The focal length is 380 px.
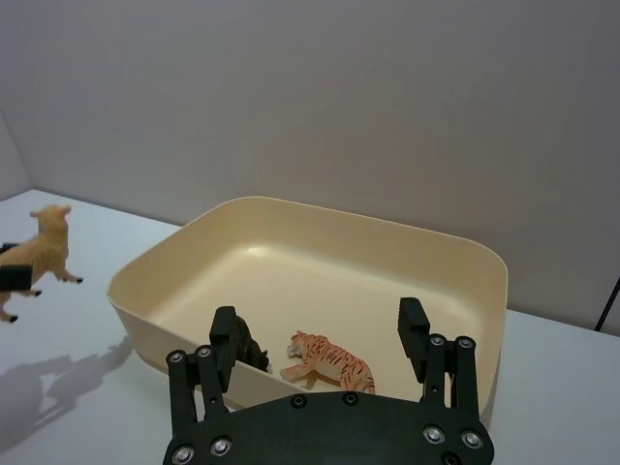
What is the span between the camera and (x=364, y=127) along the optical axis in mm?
426

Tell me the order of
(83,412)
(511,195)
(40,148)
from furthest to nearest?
(40,148) → (511,195) → (83,412)

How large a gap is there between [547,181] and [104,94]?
0.600 metres

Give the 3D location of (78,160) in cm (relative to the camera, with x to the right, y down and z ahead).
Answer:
(-41.4, -12.9, 67.2)

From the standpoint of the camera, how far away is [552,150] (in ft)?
1.177

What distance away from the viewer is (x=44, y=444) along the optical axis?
322 mm

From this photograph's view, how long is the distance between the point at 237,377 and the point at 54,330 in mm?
277

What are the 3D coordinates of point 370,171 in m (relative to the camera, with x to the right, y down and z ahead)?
(0.069, -0.072, 0.449)

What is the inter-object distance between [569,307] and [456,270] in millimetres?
130

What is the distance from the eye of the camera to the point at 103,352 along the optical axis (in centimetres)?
40.6

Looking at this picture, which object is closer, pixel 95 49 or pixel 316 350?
pixel 316 350

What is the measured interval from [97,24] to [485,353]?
0.619 m

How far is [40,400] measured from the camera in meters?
0.359

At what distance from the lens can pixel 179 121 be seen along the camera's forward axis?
53.2 centimetres

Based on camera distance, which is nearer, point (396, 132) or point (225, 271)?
point (396, 132)

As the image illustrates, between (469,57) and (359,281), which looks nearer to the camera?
(469,57)

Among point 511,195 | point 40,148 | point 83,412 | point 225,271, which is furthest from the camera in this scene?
point 40,148

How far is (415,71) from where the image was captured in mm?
376

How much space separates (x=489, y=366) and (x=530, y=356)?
12.8 centimetres

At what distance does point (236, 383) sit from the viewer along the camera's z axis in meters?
0.305

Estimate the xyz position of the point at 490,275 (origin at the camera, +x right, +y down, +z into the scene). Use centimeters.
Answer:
(18.9, 4.5, 40.1)

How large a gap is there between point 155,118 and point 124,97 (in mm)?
59

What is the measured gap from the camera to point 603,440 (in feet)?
1.025
